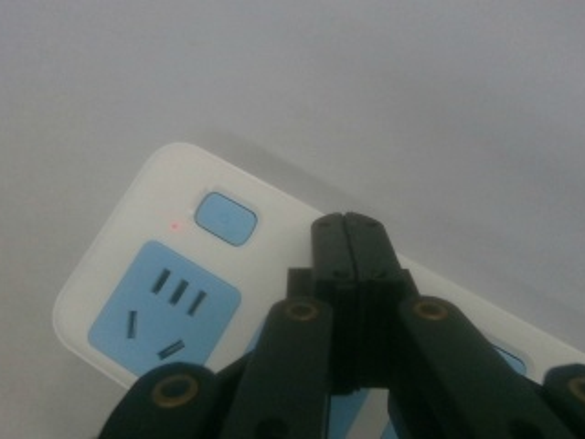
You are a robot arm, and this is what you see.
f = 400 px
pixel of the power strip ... (154,275)
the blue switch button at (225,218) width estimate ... 0.011 m.
